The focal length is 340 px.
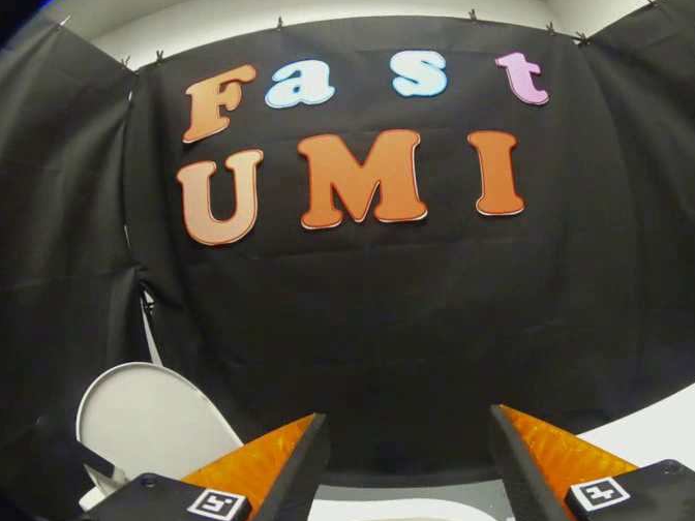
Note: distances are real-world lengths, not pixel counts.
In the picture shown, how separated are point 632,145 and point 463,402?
1.311 metres

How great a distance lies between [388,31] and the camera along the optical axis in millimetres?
1082

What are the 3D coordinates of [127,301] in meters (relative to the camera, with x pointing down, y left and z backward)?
(0.156, 0.852, -1.093)

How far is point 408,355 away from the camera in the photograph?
3.489 feet

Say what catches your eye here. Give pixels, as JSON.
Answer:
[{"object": "white oval lid", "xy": [148, 418]}]

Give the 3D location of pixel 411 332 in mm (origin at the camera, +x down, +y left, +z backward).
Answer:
(265, -201, -1053)

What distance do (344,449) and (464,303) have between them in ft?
2.718

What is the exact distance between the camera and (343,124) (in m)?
1.065

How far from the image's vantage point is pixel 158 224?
117.9 cm

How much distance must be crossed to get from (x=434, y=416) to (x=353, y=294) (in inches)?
23.45

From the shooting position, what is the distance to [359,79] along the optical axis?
107.3 cm

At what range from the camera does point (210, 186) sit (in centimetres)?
112.3

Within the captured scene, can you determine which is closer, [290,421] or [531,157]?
[531,157]

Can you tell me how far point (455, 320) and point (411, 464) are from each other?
2.454 ft

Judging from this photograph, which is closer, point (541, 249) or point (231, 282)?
point (541, 249)

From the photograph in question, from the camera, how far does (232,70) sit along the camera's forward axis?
1111 millimetres

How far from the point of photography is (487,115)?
1.021m
